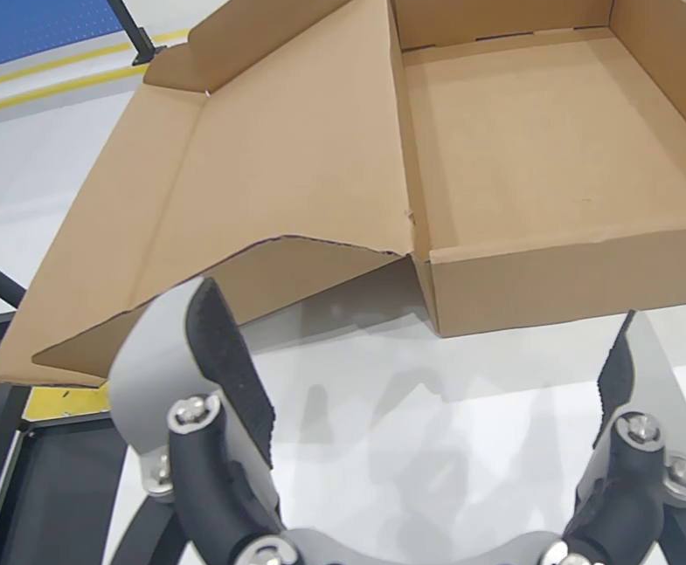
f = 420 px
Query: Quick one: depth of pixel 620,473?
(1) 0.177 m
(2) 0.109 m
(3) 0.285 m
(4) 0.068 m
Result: 4
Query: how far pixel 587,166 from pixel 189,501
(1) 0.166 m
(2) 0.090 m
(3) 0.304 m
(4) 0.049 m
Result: 3
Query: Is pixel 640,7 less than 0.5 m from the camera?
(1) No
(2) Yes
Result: 2
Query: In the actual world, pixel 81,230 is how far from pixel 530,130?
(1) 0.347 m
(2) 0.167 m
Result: 1
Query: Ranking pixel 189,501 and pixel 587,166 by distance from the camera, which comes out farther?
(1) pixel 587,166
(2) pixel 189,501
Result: 1
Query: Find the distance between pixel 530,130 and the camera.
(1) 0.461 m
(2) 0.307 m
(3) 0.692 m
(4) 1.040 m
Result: 2
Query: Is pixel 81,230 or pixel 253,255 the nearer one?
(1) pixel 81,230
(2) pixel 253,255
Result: 2
